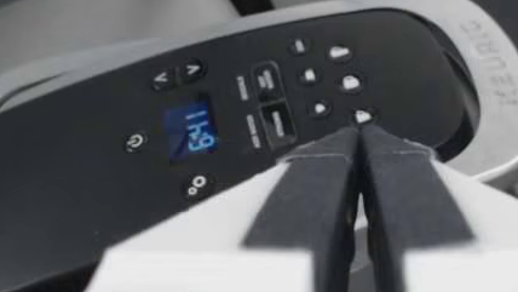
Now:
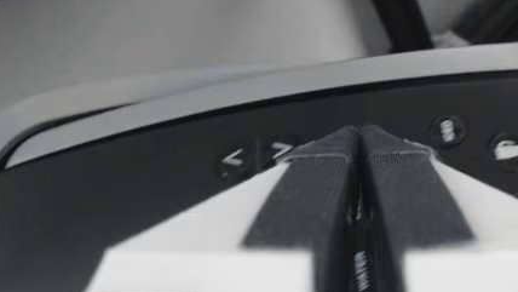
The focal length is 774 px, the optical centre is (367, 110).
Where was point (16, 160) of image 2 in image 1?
[2, 110]
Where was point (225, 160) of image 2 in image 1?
[156, 79]
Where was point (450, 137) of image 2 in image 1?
[301, 51]
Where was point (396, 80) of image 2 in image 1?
[264, 26]
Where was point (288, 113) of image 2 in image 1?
[194, 52]
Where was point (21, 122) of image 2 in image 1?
[1, 90]
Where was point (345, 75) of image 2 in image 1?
[230, 28]
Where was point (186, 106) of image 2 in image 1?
[123, 59]
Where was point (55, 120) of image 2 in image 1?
[26, 85]
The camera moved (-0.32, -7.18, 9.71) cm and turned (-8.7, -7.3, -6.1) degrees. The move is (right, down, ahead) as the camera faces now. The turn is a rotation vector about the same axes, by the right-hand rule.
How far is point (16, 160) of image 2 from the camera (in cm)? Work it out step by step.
Match in image 1: (2, 110)
Lens distortion: small
Without the rotation = (2, 110) rotated by (8.7, 7.3, 6.1) degrees = (120, -38)
Parallax in y = -38 - 160 = -198 px
Pixels from centre = -38 - 110 = -148 px
Depth = (focal length * move down - pixels from centre * move ahead) / parallax = (774 * (-7.18) - (-148) * 9.71) / (-198) = (-5557.32 - (-1437.08)) / (-198) = -4120.24 / (-198) = 20.8 cm
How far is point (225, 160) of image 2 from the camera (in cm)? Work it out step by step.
Match in image 1: (156, 79)
Lens distortion: small
Without the rotation = (156, 79) rotated by (8.7, 7.3, 6.1) degrees = (267, -55)
Parallax in y = -55 - 160 = -215 px
Pixels from centre = -55 - 110 = -165 px
Depth = (focal length * move down - pixels from centre * move ahead) / parallax = (774 * (-7.18) - (-165) * 9.71) / (-215) = (-5557.32 - (-1602.15)) / (-215) = -3955.17 / (-215) = 18.4 cm
